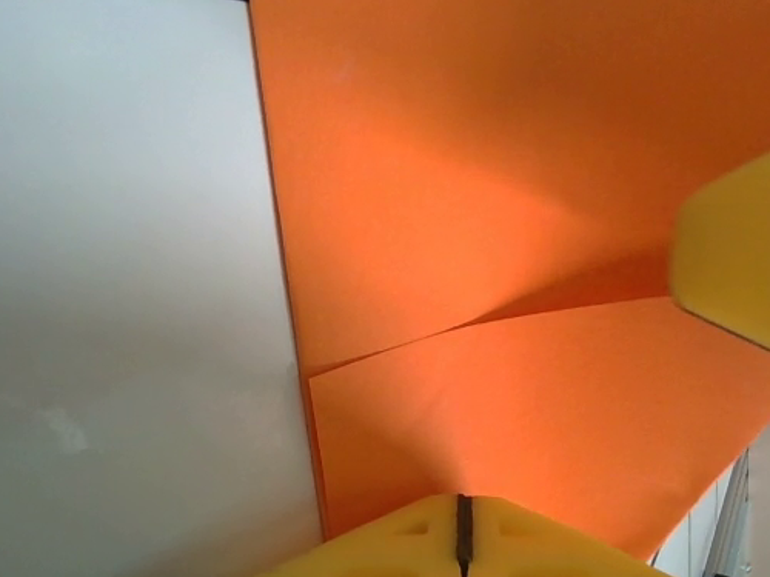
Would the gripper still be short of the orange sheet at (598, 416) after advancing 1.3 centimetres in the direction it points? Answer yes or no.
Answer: yes
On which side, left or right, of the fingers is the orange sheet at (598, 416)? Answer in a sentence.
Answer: To grasp the orange sheet at (598, 416), the jaws have to slide right.
